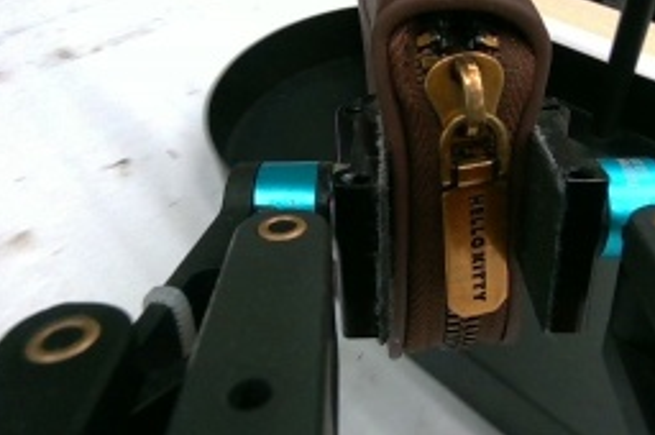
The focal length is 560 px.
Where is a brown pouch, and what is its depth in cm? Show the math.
Position in the image: (446, 14)
Edges: (382, 122), (535, 112)
Apparent size = √((535 - 382)² + (122 - 112)²) = 153 px
Actual size ≈ 2.6 cm
Distance from the camera = focal length × actual size / apparent size = 560 × 2.6 / 153 = 9.5 cm
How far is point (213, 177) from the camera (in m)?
0.243
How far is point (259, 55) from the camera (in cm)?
27.0
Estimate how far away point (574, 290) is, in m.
0.086
